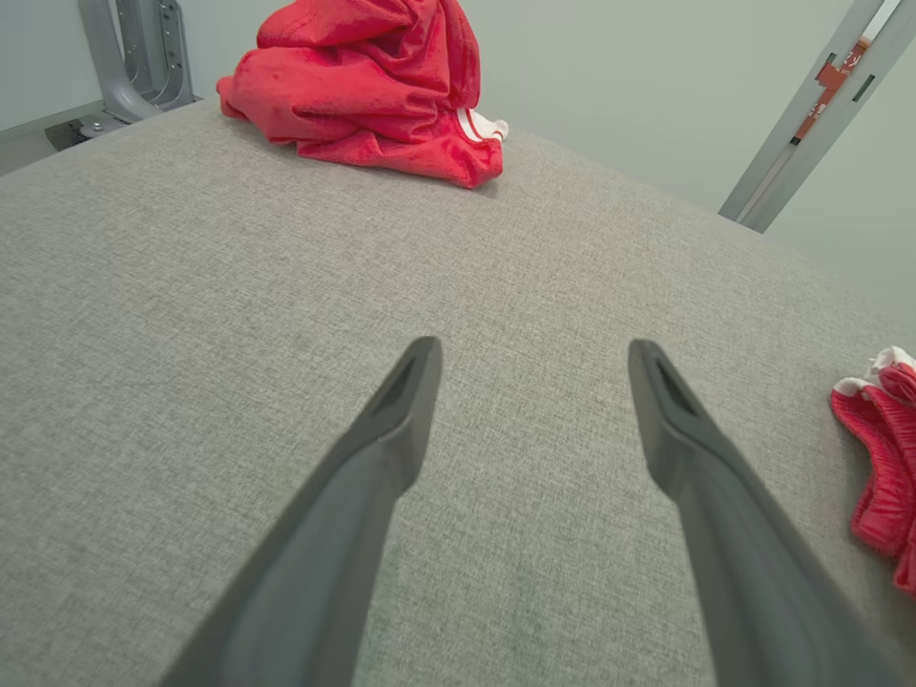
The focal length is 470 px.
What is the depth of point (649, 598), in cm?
16.7
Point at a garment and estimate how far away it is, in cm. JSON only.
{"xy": [353, 87], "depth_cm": 27.4}
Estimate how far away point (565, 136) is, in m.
0.744
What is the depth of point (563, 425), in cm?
20.4
